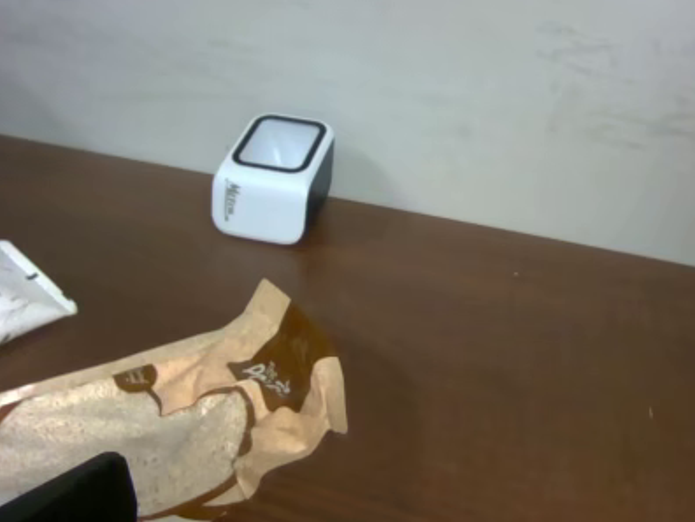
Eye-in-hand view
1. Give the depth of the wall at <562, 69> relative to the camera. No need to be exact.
533 mm
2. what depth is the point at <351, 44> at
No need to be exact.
588 mm
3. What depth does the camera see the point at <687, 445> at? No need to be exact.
335 mm
